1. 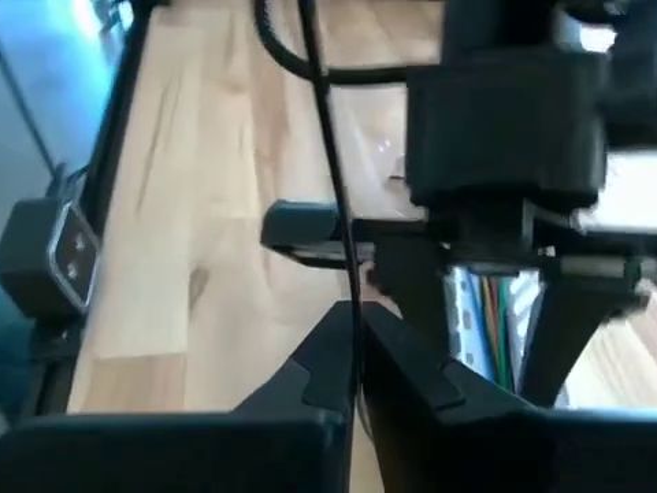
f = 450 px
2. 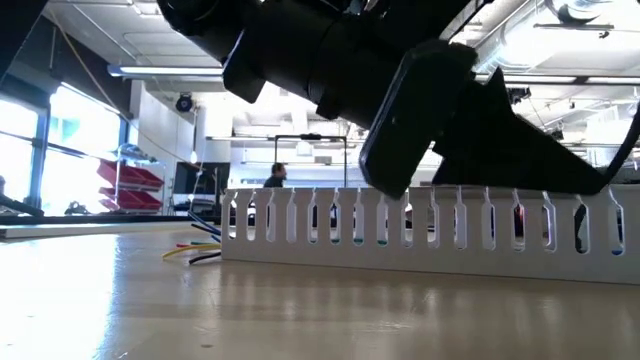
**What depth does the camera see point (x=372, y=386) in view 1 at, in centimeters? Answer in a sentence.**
I'd estimate 8.7 cm.

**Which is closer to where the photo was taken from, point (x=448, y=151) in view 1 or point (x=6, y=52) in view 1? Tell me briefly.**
point (x=448, y=151) in view 1

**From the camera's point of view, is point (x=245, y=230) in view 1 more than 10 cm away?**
yes

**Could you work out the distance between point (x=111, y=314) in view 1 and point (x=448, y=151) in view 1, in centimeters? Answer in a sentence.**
That's roughly 20.0 cm.

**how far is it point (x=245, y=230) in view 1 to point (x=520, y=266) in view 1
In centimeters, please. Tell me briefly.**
About 18.1 cm.

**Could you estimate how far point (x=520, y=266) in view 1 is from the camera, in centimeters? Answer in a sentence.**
It's about 15.2 cm away.

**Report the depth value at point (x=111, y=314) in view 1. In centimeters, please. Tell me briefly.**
23.7 cm, roughly.

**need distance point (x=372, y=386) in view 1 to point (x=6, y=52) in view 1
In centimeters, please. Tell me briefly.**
About 233.3 cm, straight-line.

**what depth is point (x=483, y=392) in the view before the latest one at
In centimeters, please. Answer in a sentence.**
That's 6.3 cm.

